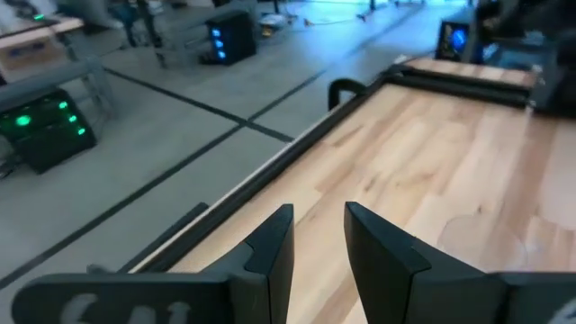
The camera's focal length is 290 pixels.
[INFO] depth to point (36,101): 2.04 meters
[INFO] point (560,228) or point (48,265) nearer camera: point (560,228)
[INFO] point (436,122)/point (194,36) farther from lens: point (194,36)
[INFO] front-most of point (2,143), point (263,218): point (263,218)
